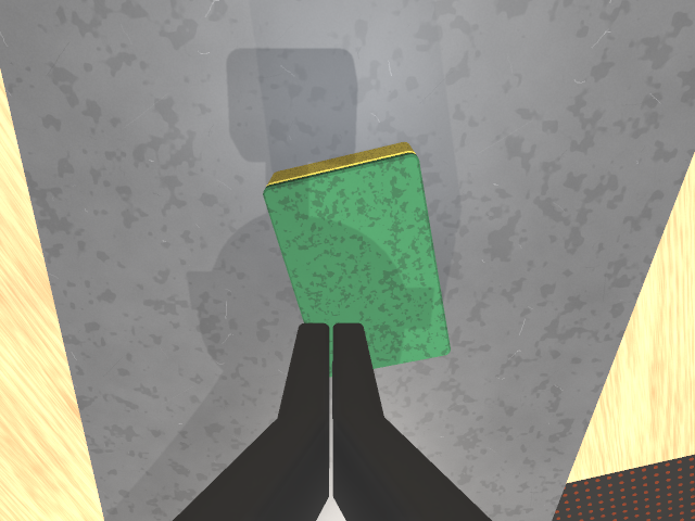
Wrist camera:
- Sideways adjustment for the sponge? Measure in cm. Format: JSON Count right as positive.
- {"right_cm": 1.4}
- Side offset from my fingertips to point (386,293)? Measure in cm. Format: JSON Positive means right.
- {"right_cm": 2.5}
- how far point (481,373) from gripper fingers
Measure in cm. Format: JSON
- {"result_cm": 19.4}
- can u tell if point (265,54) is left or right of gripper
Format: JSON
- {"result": "left"}
